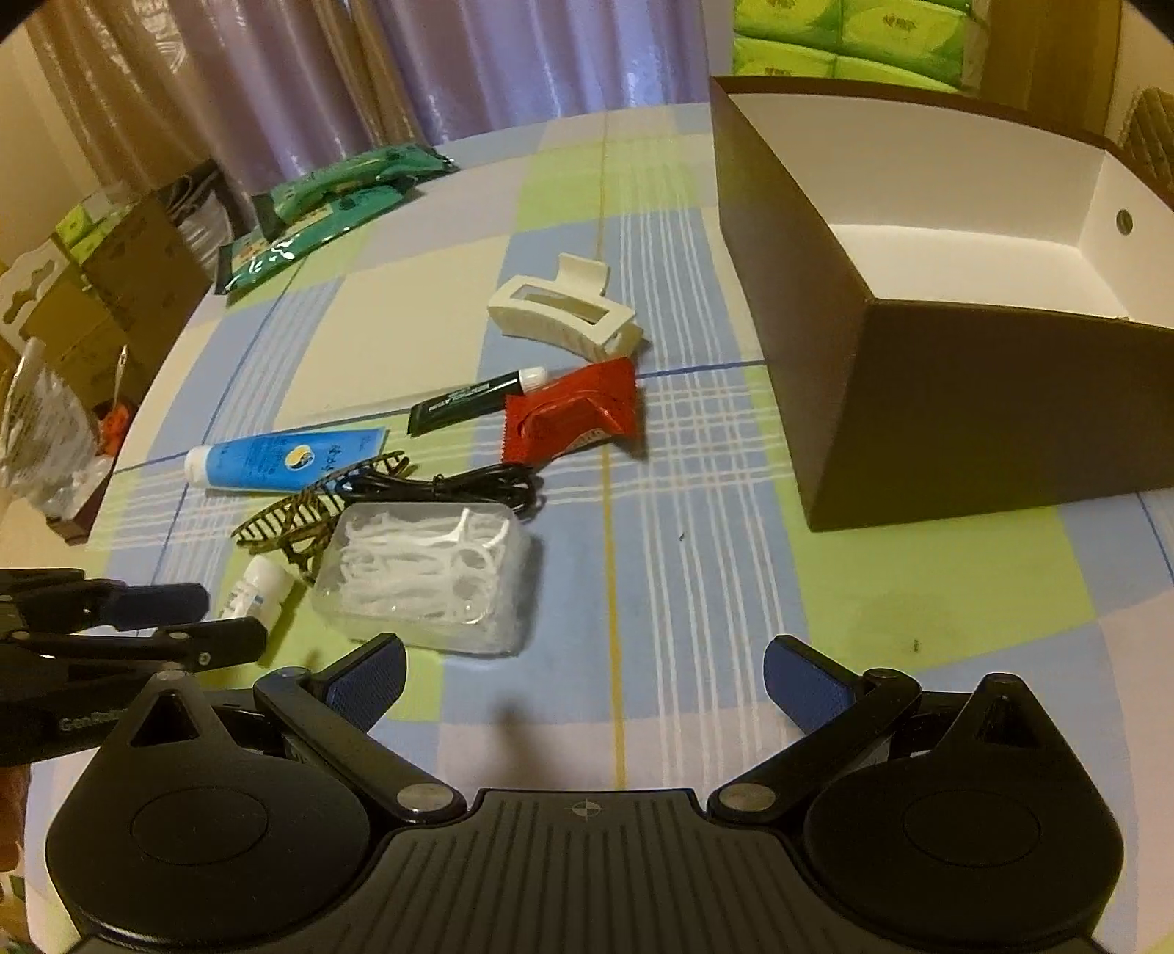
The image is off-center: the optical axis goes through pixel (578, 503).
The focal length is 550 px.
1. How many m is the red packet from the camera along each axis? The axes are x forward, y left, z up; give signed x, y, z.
[0.244, -0.002, 0.047]
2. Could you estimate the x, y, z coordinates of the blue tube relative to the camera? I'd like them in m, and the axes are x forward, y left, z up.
[0.283, 0.186, 0.028]
